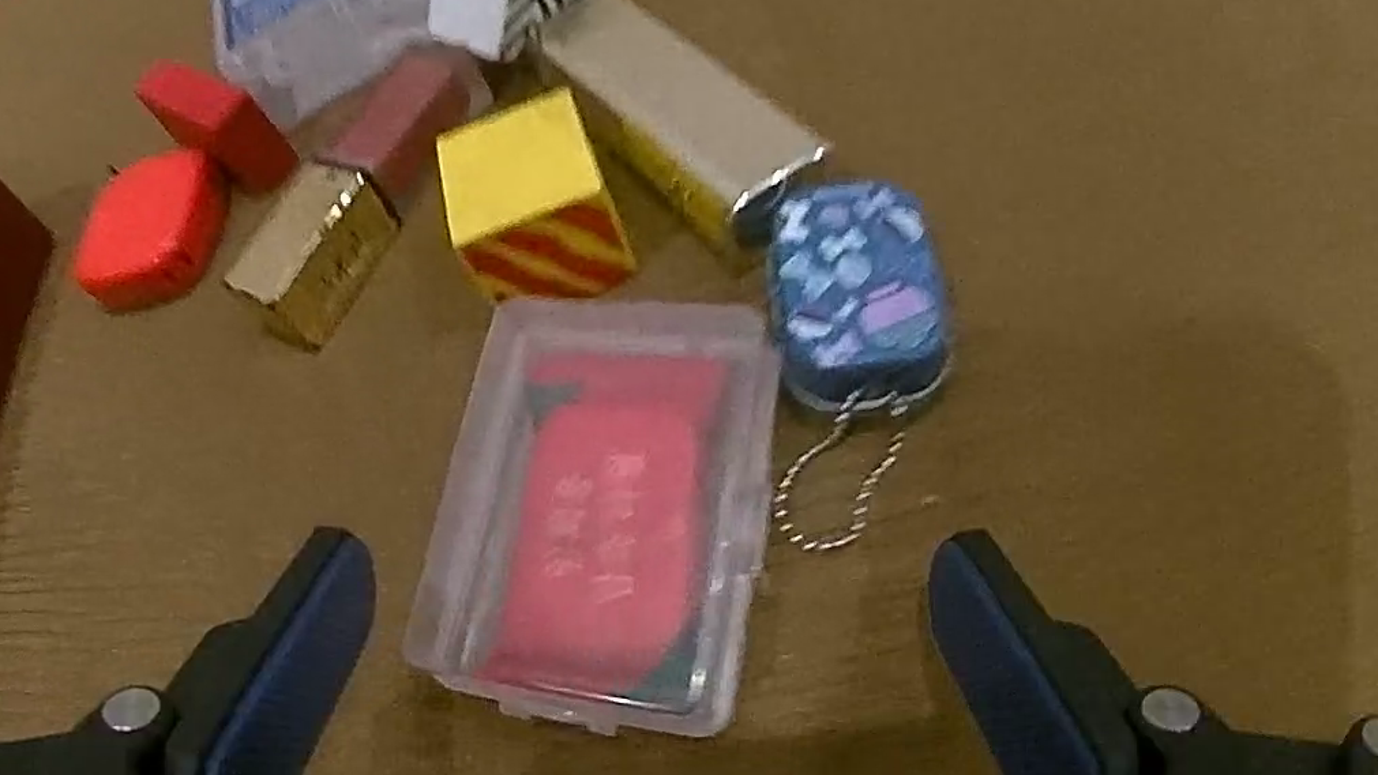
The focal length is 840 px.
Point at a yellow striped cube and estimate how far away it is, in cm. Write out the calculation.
Position in the image: (533, 192)
Edges: (449, 241), (604, 180)
Apparent size = √((604 - 449)² + (241 - 180)²) = 167 px
Actual size ≈ 3.2 cm
Distance = focal length · actual size / apparent size = 840 · 3.2 / 167 = 16.1 cm
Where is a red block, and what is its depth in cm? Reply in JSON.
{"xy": [211, 123], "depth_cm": 20.5}
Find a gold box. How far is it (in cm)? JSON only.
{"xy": [315, 255], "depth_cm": 17.6}
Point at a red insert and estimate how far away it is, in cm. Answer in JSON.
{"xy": [607, 520], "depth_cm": 13.8}
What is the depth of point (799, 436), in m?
0.14
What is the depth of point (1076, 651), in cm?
7.9
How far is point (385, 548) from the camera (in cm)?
14.7
